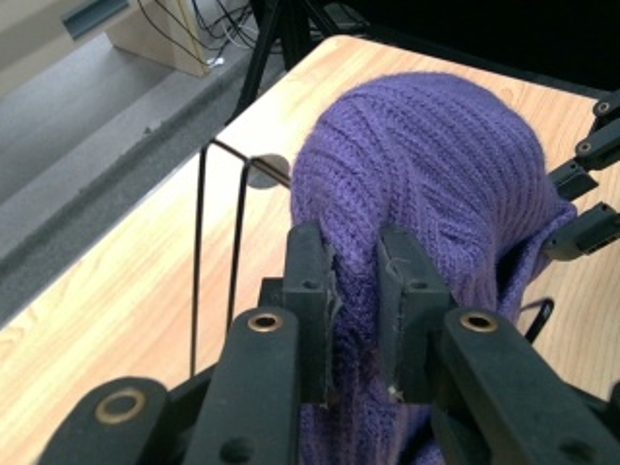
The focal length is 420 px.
Estimate depth: the surface at (4, 427). Tell me briefly.
=> Close to 30 cm.
Estimate depth: the surface at (442, 198). Tell me briefly.
=> Close to 12 cm.
Estimate depth: the surface at (169, 241). Tell me briefly.
=> Close to 39 cm.
Estimate depth: the surface at (200, 28). Tell me briefly.
=> Close to 172 cm.
Estimate depth: the surface at (340, 192). Tell me briefly.
=> Close to 10 cm.
Estimate depth: the surface at (109, 128). Tell me briefly.
=> Close to 143 cm.
In this picture, how far from the camera is the surface at (64, 148)? Tell me briefly.
=> I'd say 140 cm.
How far is the surface at (200, 28) located from the surface at (109, 128)? Tell me briefly.
=> Estimated: 62 cm.
